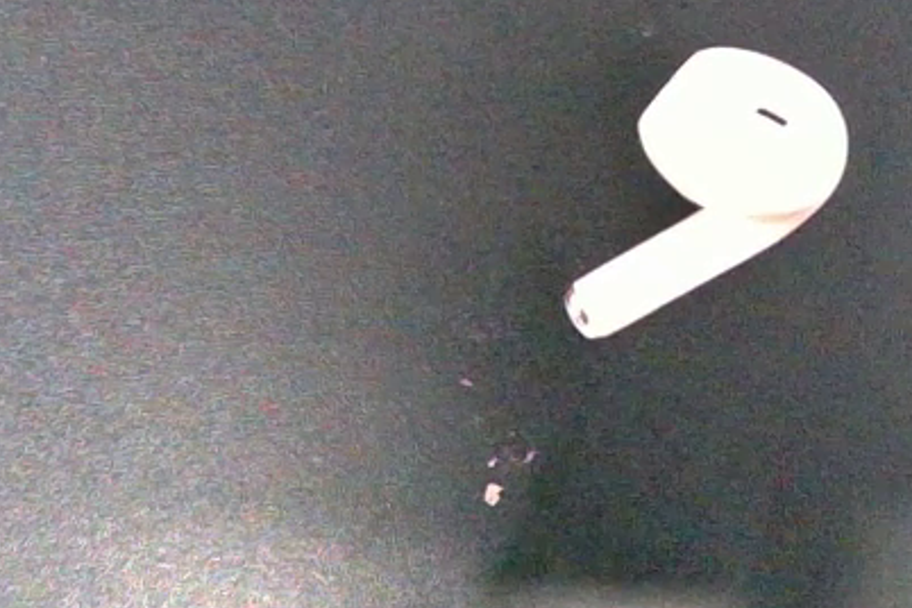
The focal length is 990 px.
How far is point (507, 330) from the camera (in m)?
0.101
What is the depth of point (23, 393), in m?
0.102
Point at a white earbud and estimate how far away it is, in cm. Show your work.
Position in the image: (742, 125)
Edges: (569, 317), (808, 78)
Apparent size = sqrt((808 - 569)^2 + (317 - 78)^2) = 338 px
Real size ≈ 3.2 cm
Depth = focal length * real size / apparent size = 990 * 3.2 / 338 = 9.4 cm
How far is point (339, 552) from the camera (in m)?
0.105
